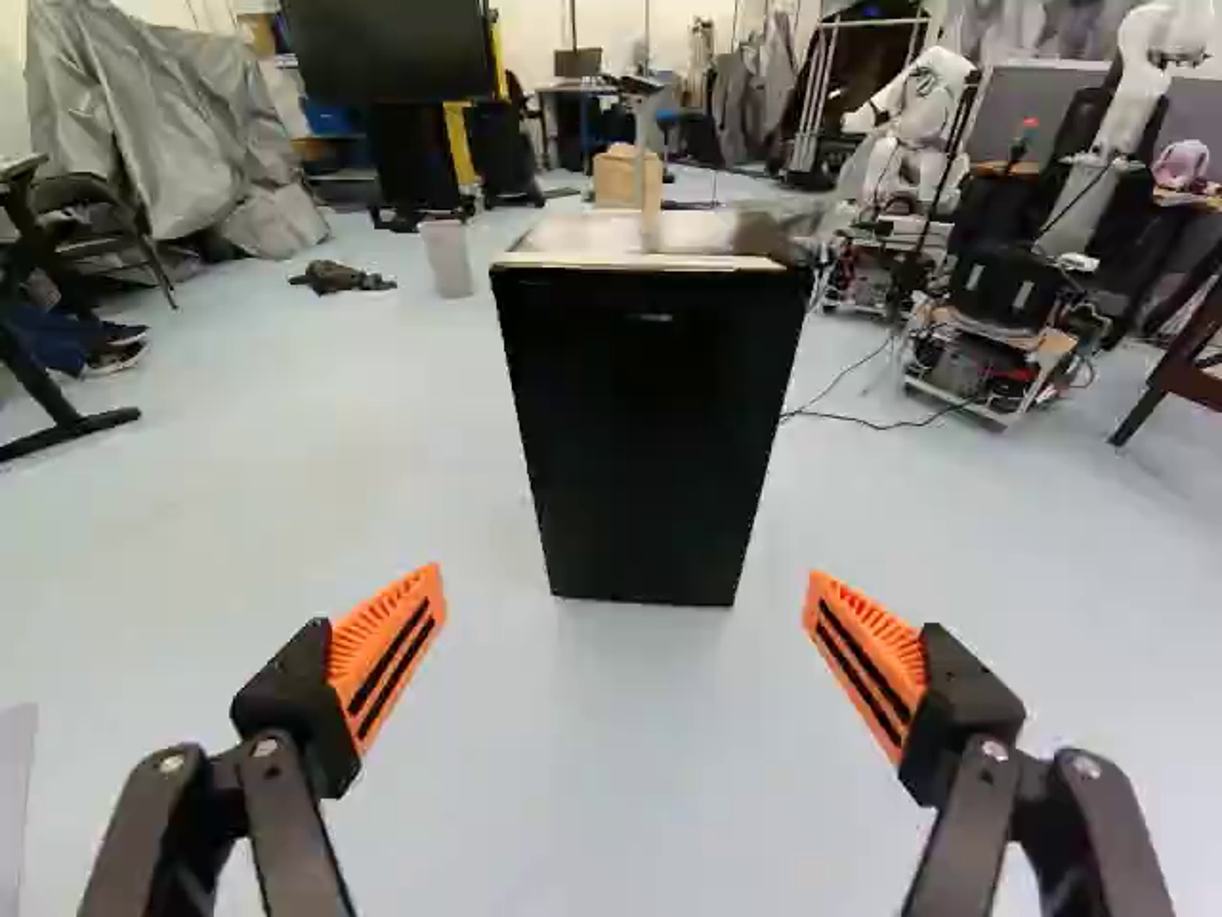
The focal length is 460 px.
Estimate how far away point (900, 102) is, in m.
2.098
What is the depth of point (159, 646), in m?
1.031
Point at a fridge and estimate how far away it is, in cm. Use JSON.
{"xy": [659, 478], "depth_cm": 86.7}
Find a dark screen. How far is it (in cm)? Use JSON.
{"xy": [380, 48], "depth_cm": 321.1}
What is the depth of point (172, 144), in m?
2.699
